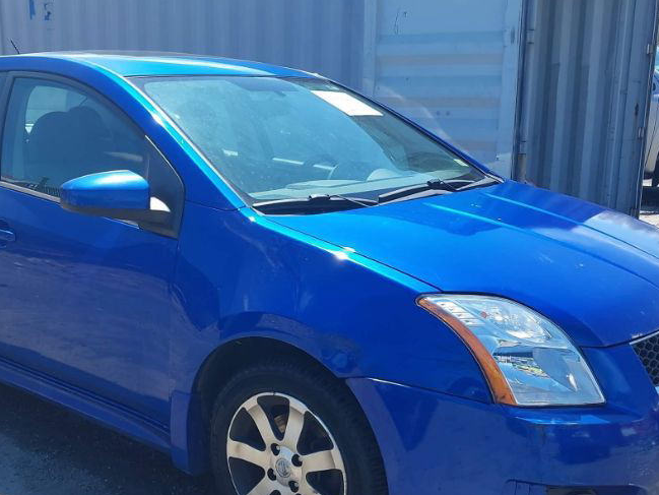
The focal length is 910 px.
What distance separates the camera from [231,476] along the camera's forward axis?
3089 millimetres

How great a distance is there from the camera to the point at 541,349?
8.48 ft

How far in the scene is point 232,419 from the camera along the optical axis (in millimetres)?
3028

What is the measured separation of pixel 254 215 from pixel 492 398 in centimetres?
103

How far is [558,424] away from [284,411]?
0.89m

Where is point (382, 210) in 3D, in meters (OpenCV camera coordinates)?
(0.18, -0.13, 3.22)

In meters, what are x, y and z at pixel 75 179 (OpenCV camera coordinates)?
(-0.93, -0.25, 3.27)

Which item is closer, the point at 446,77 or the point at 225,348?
the point at 225,348

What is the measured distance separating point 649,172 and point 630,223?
838 centimetres

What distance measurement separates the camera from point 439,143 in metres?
4.35

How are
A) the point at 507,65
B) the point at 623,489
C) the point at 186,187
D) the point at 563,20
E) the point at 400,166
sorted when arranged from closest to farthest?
the point at 623,489 → the point at 186,187 → the point at 400,166 → the point at 507,65 → the point at 563,20

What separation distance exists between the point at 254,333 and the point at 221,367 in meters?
0.29

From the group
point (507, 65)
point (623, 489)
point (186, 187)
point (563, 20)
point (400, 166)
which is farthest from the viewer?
point (563, 20)

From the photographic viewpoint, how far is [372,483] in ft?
8.88

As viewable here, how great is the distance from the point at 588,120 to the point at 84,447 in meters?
5.53

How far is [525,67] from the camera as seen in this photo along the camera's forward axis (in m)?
6.11

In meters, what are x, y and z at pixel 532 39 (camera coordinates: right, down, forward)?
(1.33, -1.36, 6.09)

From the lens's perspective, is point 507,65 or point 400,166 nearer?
point 400,166

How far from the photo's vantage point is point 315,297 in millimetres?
2772

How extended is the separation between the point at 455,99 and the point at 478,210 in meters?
3.24

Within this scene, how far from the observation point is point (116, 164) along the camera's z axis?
3.53m

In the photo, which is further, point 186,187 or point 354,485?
point 186,187

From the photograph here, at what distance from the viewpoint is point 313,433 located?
9.36 feet
